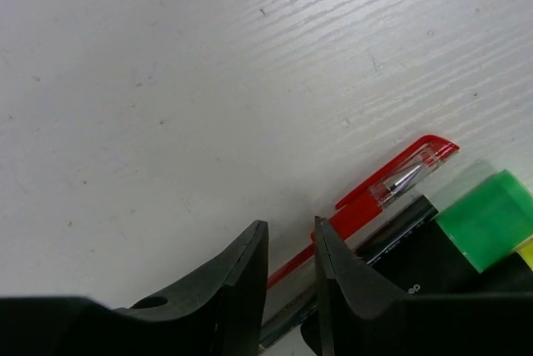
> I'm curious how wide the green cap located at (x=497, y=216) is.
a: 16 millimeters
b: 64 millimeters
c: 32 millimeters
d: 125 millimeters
c: 32 millimeters
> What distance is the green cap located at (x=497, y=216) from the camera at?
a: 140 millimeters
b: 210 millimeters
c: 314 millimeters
a: 140 millimeters
